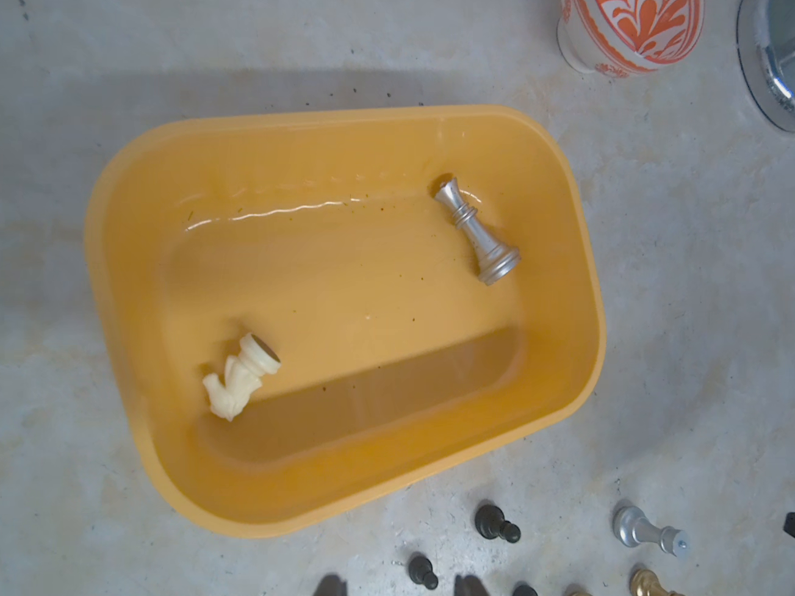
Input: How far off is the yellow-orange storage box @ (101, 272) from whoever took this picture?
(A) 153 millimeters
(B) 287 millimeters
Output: A
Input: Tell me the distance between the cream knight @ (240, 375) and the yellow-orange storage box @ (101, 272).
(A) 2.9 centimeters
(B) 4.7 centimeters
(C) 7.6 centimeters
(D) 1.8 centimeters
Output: C
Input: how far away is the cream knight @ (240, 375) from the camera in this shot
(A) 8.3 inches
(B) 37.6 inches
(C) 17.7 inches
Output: A
